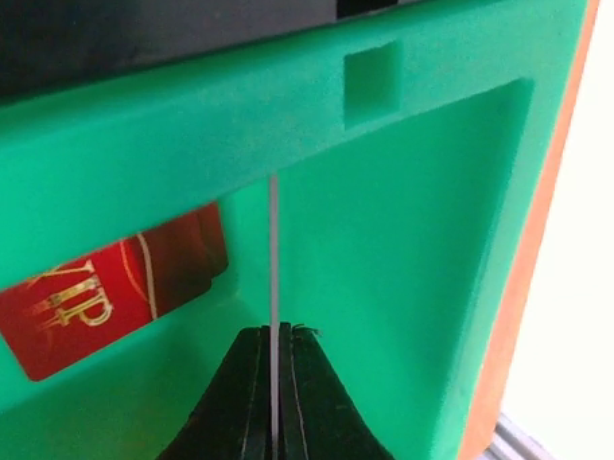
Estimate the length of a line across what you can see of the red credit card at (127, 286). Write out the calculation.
Actual size ~ 6.0 cm
Endpoints: (6, 342), (223, 243)
Apparent size = sqrt((223 - 6)**2 + (342 - 243)**2) = 239 px
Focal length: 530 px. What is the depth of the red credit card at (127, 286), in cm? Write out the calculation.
Depth = focal length * actual size / apparent size = 530 * 6.0 / 239 = 13.3 cm
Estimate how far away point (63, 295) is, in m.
0.128
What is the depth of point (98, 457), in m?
0.126
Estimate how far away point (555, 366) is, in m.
0.380
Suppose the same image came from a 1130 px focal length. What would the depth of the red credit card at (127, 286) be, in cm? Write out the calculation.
Depth = focal length * actual size / apparent size = 1130 * 6.0 / 239 = 28.4 cm
